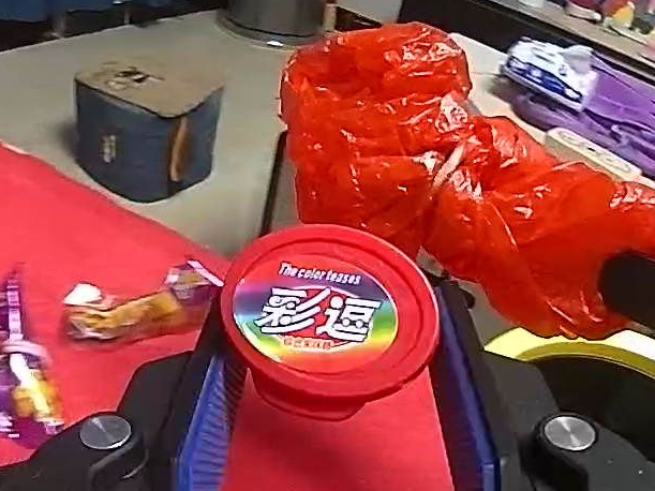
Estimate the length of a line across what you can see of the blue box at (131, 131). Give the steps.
True size ≈ 32.5 cm
Edge pixels: (74, 131), (217, 131)
Size in pixels = 217 − 74 = 143 px
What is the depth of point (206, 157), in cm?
150.0
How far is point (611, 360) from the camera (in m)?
0.483
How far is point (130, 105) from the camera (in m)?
1.297
